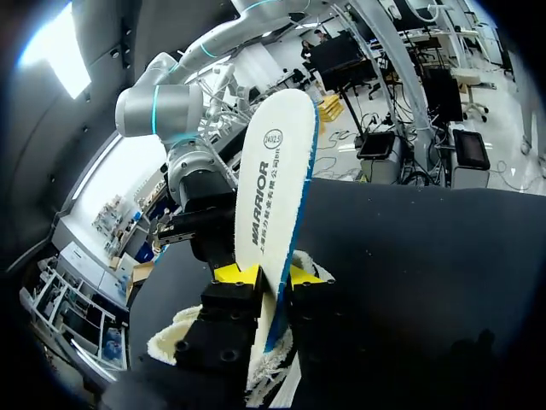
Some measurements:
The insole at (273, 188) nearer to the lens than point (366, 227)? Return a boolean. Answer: true
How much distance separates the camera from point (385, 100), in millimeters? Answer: 1909mm
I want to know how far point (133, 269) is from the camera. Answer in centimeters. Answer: 107.5cm
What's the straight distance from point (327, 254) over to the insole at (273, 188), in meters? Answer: 0.134m
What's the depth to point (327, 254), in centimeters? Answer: 19.8cm
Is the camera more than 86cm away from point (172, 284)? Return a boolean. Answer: false
